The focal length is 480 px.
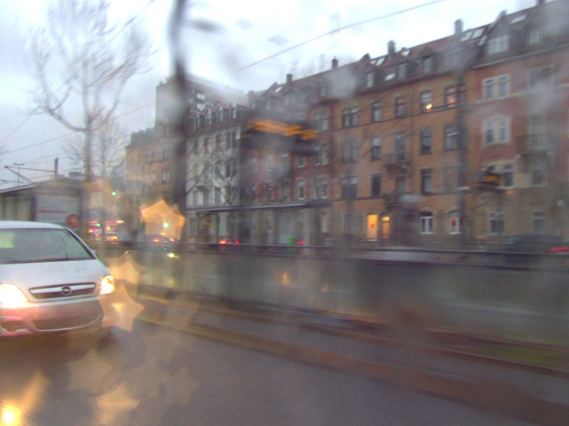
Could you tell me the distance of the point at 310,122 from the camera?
9.08 m

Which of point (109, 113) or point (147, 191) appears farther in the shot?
point (147, 191)

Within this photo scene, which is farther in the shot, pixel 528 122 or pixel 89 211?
pixel 528 122

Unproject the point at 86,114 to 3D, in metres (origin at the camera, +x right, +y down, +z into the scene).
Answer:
(-5.26, -2.55, 13.45)

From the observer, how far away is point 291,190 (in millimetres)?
53436

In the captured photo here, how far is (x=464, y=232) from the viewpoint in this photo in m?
38.3

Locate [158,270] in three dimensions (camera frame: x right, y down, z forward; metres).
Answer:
(-2.30, 1.04, 9.17)

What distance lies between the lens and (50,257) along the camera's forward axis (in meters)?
7.17

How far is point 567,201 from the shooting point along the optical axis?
3204 centimetres

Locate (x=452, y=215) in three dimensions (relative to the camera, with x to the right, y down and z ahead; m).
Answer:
(14.14, 0.22, 39.39)

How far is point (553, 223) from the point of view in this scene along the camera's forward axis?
33251 mm

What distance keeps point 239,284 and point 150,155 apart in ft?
238

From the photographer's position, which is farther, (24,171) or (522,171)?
(24,171)

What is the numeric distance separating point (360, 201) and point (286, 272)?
133 feet

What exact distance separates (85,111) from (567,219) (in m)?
32.0

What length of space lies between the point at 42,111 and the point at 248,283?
30.4 feet

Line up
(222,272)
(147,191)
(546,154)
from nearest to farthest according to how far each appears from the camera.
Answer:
1. (222,272)
2. (546,154)
3. (147,191)

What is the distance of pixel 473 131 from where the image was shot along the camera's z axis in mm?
37957

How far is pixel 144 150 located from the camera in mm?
78478

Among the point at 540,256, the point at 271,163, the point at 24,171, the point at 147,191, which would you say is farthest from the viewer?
the point at 147,191

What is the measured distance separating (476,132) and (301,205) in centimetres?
2279

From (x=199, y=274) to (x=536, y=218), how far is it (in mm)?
32931

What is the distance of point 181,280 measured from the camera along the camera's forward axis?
870 cm
